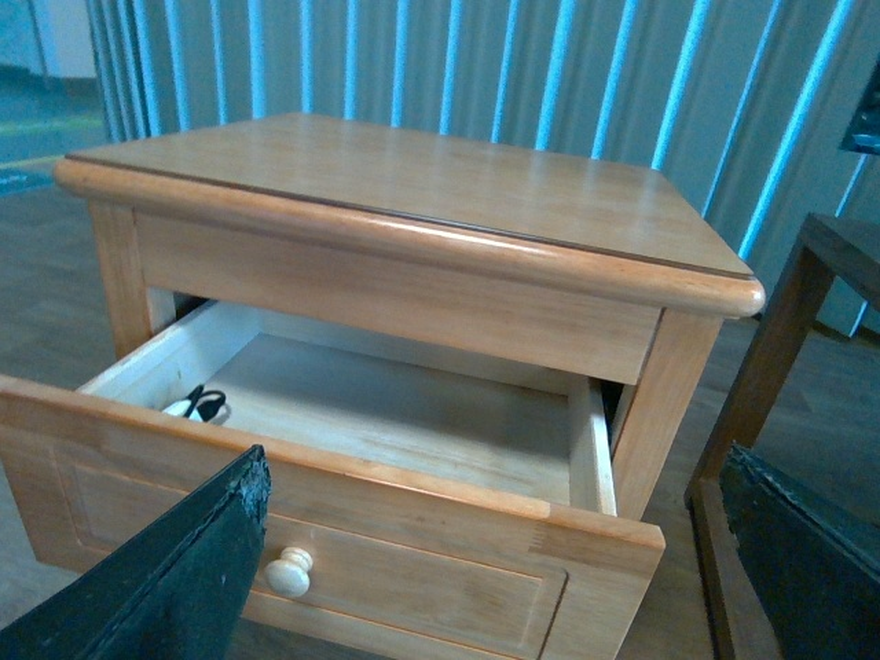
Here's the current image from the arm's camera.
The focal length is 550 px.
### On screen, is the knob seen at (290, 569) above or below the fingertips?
Below.

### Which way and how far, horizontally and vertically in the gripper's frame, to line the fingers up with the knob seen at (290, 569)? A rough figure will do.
0.09 metres left / 0.19 metres down.

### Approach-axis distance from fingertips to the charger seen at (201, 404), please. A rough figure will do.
Approx. 0.27 metres.

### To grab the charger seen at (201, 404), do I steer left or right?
Left.

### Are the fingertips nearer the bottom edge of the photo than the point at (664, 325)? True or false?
True.

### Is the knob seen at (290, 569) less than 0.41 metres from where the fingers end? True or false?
True.

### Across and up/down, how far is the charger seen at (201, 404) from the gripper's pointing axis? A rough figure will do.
0.20 metres left / 0.20 metres down.

